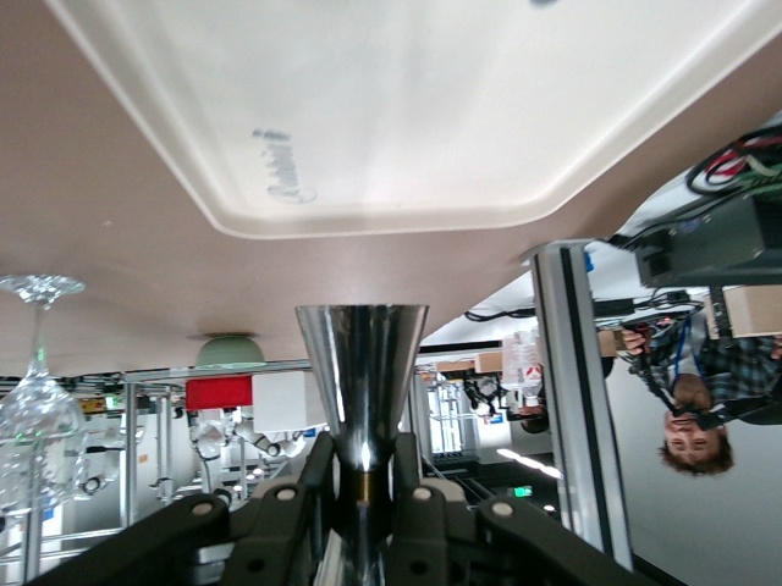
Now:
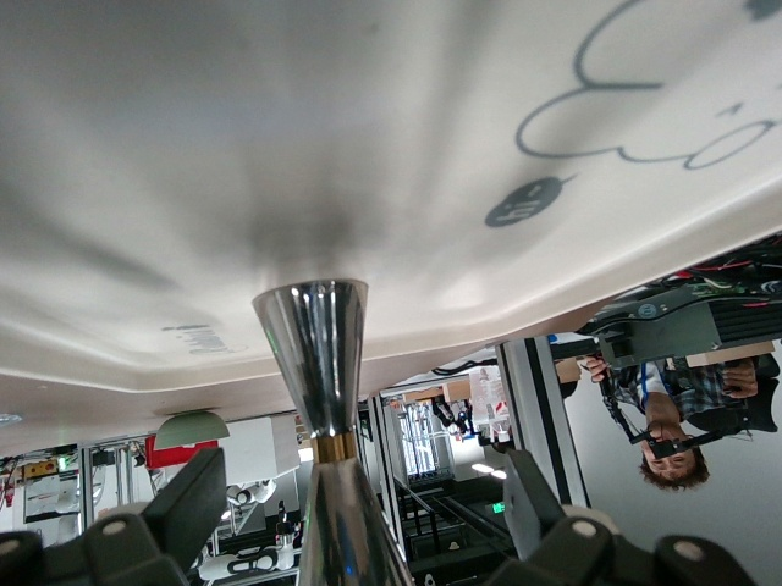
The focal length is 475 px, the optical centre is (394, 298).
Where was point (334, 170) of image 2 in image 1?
out of view
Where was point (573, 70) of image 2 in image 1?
out of view
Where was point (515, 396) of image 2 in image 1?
[545, 305]
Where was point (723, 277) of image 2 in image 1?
[773, 154]
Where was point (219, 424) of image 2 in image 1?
[256, 350]
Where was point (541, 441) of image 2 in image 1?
[568, 347]
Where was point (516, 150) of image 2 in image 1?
out of view
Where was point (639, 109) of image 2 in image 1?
out of view
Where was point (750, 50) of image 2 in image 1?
out of view
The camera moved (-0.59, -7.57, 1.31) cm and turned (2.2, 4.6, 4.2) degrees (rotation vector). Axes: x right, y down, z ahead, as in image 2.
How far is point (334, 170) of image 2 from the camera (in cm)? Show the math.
Same point in image 1: out of view, so can't triangulate
Depth by eye: about 8.3 cm
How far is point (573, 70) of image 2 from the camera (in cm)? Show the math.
Same point in image 1: out of view, so can't triangulate
Depth by eye: about 6.7 cm
